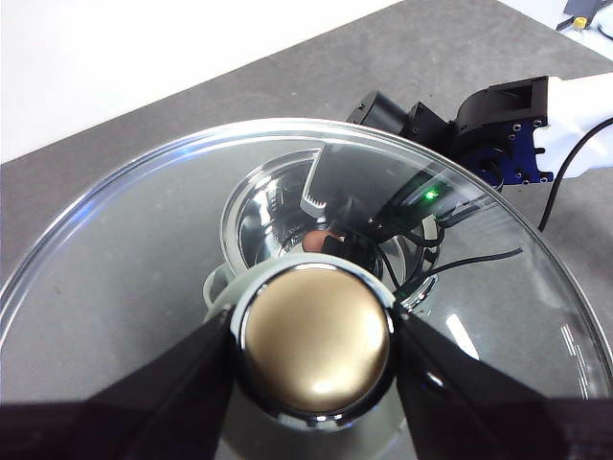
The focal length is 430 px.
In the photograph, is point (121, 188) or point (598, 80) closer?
point (121, 188)

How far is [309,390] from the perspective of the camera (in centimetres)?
10.2

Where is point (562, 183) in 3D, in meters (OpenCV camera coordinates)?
(0.389, -0.073, 0.682)

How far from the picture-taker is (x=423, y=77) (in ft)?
2.77

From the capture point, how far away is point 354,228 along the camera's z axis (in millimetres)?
223

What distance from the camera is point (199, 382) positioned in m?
0.09

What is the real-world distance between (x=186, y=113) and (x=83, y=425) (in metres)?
0.80

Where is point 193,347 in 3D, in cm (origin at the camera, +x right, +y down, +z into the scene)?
(-2.8, 2.7, 10.0)

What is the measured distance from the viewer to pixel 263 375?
105 mm

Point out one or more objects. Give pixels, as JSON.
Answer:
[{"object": "pot", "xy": [253, 206]}, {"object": "glass lid", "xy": [144, 279]}]

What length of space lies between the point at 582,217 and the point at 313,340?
67.0 cm

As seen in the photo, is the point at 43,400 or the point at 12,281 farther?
the point at 43,400

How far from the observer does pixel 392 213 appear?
0.22 meters

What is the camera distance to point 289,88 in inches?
32.19

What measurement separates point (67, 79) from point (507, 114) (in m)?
0.64

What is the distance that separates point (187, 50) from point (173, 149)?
668 millimetres

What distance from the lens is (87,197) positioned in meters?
0.18

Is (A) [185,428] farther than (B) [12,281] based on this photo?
No
